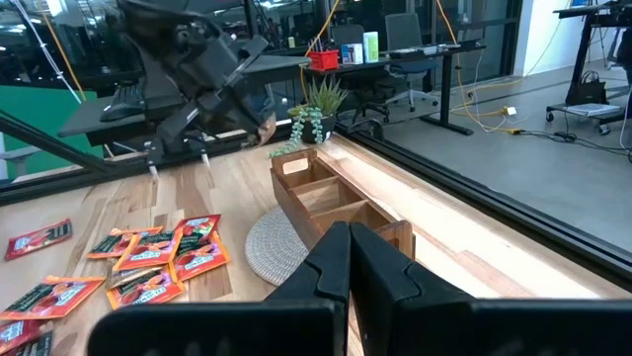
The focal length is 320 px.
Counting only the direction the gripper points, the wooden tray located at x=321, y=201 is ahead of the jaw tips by 284 mm.
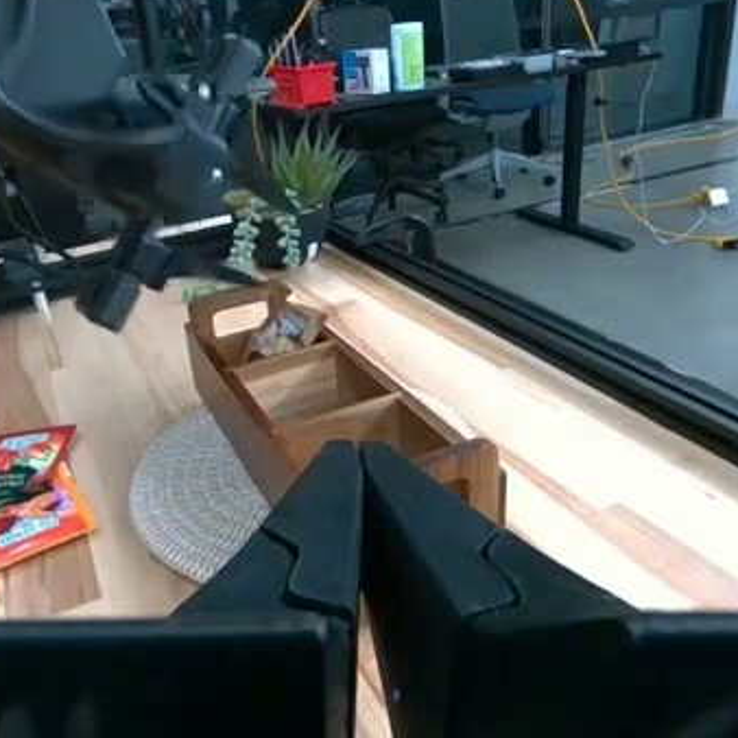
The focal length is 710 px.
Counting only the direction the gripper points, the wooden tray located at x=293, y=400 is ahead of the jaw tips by 283 mm.
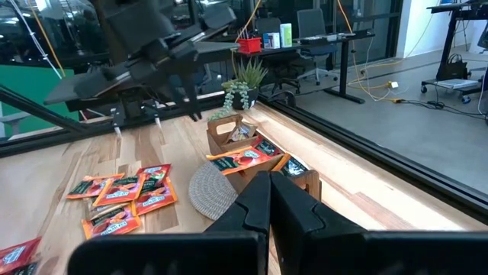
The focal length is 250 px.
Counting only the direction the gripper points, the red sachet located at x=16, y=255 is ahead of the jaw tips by 137 mm.
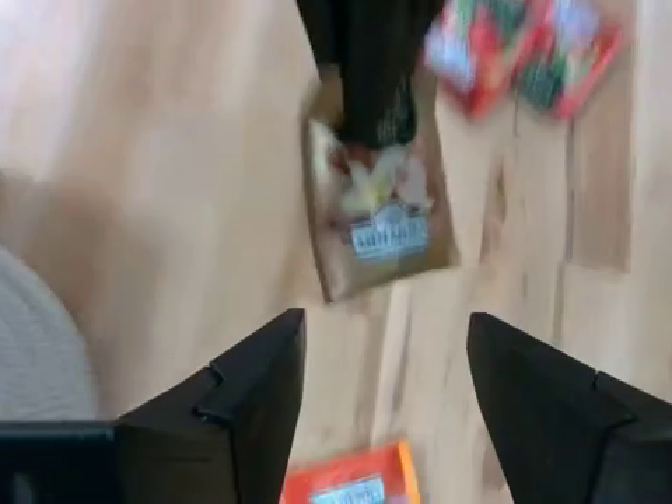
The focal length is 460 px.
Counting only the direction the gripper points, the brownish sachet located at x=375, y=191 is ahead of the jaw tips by 55 mm.
